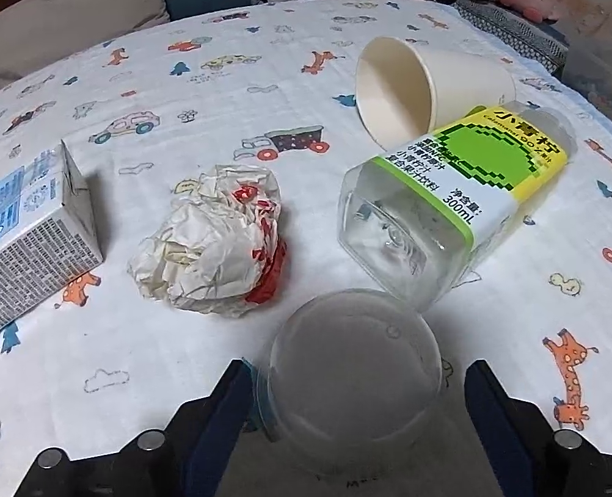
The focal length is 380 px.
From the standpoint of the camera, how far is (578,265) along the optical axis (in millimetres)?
162

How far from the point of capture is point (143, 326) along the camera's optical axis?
0.146 meters

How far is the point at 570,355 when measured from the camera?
132 mm

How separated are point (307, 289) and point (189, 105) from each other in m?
0.176

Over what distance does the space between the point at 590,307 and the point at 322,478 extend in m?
0.150

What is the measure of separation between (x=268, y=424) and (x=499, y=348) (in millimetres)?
97

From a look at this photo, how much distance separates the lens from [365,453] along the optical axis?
0.096 metres

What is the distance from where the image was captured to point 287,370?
0.106m

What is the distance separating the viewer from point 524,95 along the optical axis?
280mm

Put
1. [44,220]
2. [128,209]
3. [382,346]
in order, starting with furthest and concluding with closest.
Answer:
[128,209], [44,220], [382,346]

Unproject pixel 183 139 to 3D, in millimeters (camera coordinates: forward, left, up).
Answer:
(224, 79, 69)

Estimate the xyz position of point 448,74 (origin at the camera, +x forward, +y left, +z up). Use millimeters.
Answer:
(172, -71, 92)

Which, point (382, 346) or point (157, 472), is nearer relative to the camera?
point (157, 472)

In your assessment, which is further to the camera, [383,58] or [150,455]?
[383,58]

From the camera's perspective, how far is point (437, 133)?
15.2 cm

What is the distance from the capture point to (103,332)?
144 mm

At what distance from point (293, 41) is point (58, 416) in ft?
1.140
